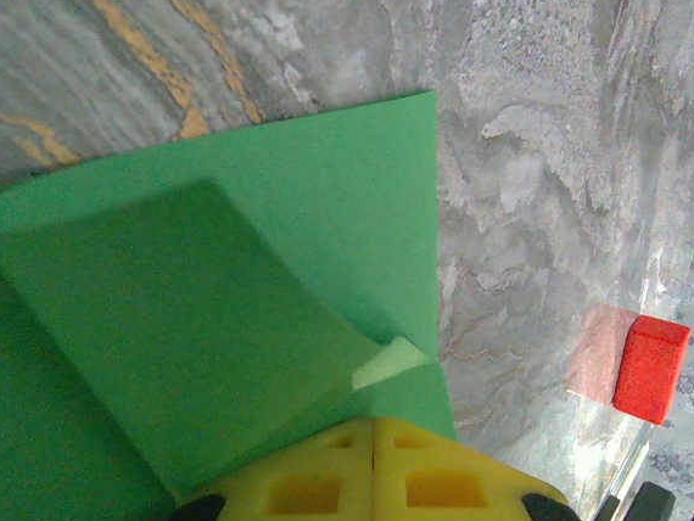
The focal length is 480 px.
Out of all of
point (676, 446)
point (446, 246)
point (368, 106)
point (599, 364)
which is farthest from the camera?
point (676, 446)

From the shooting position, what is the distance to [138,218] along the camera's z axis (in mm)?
52

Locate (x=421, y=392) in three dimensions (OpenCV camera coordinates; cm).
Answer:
(1.6, 2.9, 10.3)

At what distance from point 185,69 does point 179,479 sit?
0.169ft

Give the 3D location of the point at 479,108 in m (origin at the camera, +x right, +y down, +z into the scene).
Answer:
(0.028, -0.032, 0.099)

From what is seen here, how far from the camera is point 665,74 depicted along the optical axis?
0.21 meters

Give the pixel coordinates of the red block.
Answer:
[649, 368]

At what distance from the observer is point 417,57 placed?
0.265 ft

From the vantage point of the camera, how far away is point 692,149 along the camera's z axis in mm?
312

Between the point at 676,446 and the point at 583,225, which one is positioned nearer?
the point at 583,225

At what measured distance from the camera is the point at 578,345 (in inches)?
8.23

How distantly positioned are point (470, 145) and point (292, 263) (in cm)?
5.2

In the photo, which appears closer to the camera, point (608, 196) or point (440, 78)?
point (440, 78)

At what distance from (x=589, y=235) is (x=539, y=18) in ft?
0.32

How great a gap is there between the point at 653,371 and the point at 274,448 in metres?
0.30

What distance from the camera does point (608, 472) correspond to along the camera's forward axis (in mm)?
383

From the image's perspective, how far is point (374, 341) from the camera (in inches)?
3.44

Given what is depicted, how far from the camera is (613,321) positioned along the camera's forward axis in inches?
9.92
